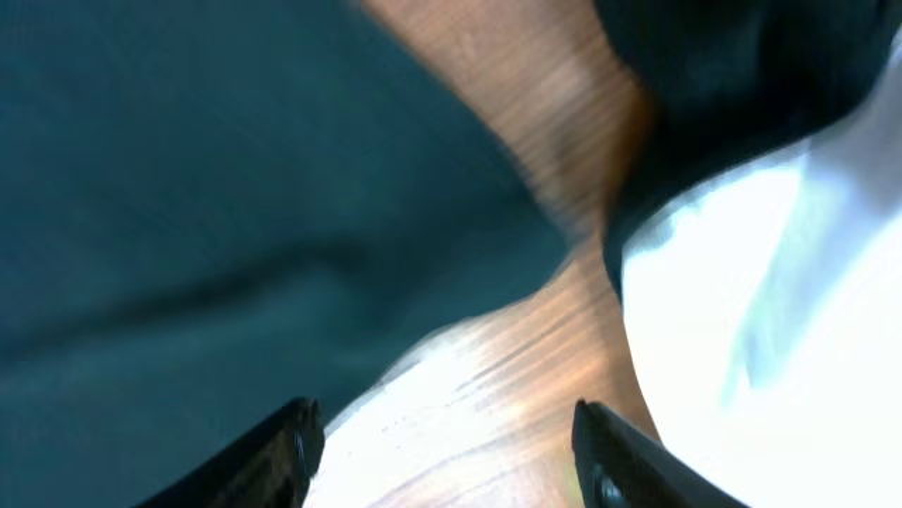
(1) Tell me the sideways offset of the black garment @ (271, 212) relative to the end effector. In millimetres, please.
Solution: left: 66mm
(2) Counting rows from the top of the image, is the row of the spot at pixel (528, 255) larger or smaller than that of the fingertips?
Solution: smaller
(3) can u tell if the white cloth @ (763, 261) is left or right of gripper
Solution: right
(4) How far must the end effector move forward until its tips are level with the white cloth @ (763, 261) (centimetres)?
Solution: 9.1cm
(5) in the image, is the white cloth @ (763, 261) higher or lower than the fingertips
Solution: higher
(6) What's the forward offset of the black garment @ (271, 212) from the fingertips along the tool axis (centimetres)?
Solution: 8.9cm
